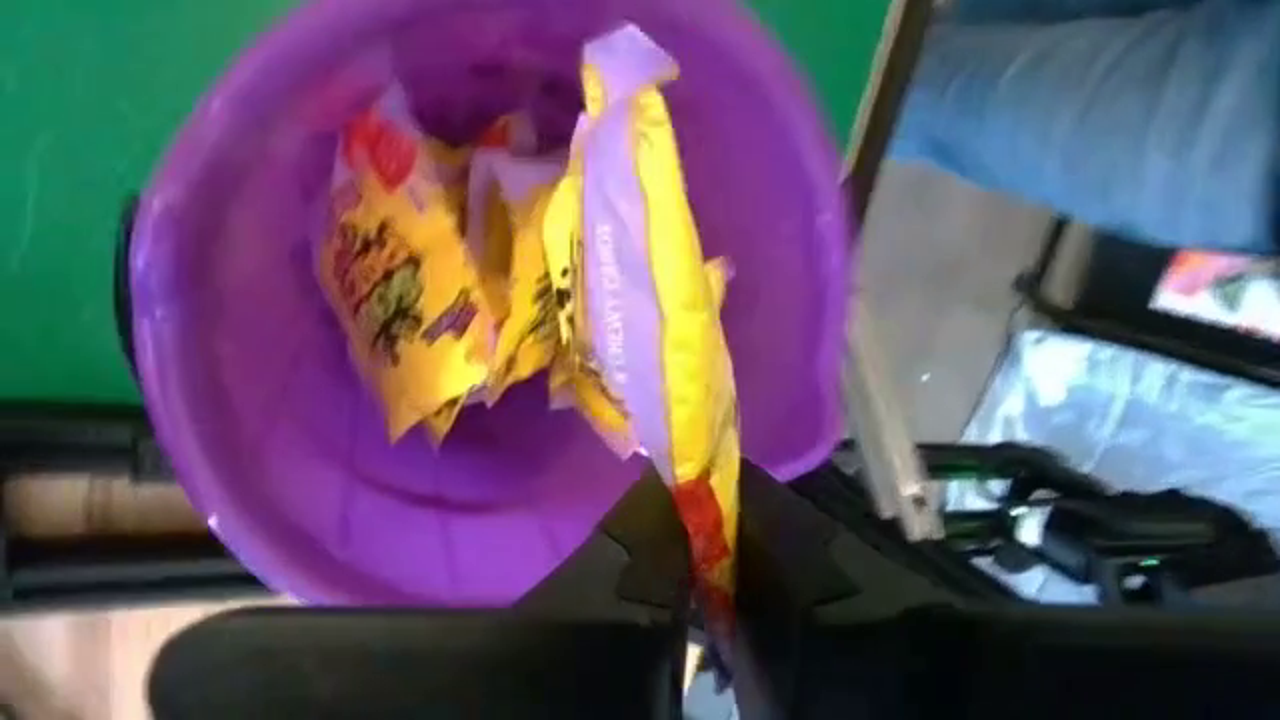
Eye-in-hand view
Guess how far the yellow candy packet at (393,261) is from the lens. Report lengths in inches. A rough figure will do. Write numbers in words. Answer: seven inches
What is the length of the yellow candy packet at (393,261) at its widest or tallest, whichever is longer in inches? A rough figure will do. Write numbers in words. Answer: three inches
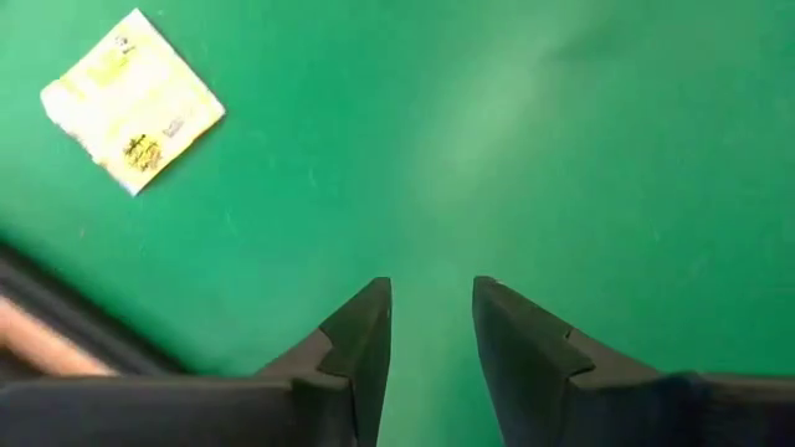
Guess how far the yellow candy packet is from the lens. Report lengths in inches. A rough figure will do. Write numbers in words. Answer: ten inches
